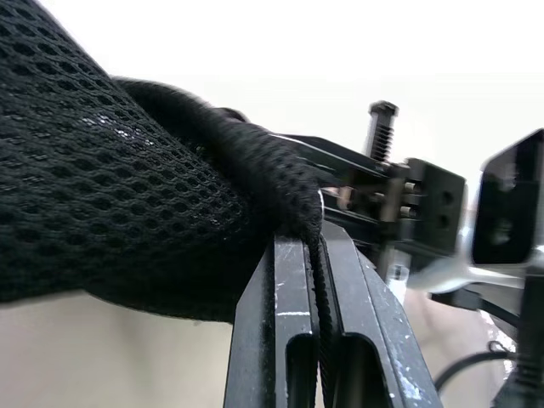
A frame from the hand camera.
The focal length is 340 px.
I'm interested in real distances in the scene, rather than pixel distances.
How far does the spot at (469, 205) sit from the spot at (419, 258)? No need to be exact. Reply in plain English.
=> Roughly 3 centimeters in a straight line.
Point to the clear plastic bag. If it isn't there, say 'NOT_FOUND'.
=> NOT_FOUND
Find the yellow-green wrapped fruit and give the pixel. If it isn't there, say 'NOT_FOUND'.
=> NOT_FOUND
